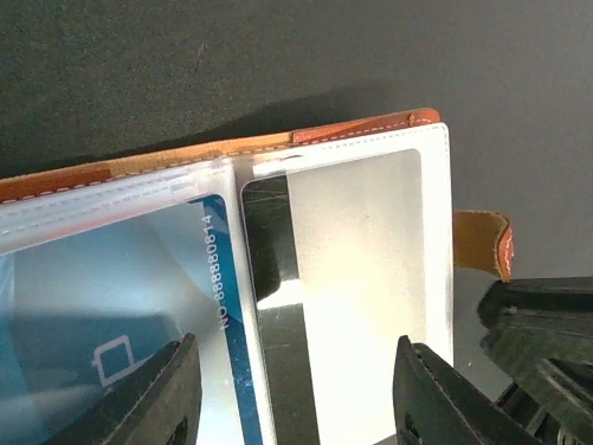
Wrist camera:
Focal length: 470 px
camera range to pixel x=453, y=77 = 0.184 meters
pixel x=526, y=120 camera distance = 0.239 meters
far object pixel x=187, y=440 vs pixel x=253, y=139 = pixel x=253, y=139
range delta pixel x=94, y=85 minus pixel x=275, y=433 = -0.029 meters
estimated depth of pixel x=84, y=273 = 0.080 meters
